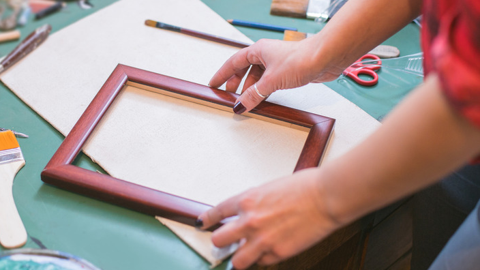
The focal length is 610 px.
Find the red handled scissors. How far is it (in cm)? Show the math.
Pixel: (364, 70)
Edge pixels: (347, 76), (381, 63)
Apparent size = sqrt((381 - 347)**2 + (76 - 63)**2) = 36 px
Physical size ~ 4.9 cm
Distance = focal length * physical size / apparent size = 610 * 4.9 / 36 = 83.0 cm
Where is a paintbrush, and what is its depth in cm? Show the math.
Pixel: (196, 34)
Edge pixels: (144, 22), (249, 45)
Apparent size = sqrt((249 - 144)**2 + (45 - 22)**2) = 107 px
Physical size ~ 15.3 cm
Distance = focal length * physical size / apparent size = 610 * 15.3 / 107 = 87.2 cm
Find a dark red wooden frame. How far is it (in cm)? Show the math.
Pixel: (149, 195)
Edge pixels: (41, 172), (333, 119)
Apparent size = sqrt((333 - 41)**2 + (172 - 119)**2) = 297 px
Physical size ~ 34.1 cm
Distance = focal length * physical size / apparent size = 610 * 34.1 / 297 = 70.0 cm
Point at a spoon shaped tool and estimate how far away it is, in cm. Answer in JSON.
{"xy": [4, 66], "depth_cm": 82.4}
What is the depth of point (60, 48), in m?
0.856
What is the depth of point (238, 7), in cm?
93.1
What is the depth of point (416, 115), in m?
0.513
